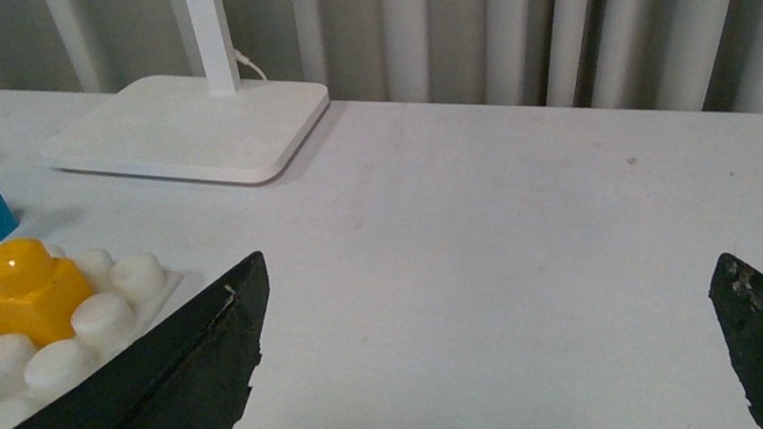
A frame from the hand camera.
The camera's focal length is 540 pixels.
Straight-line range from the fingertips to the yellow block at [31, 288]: 10.3 in.
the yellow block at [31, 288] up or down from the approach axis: Down.
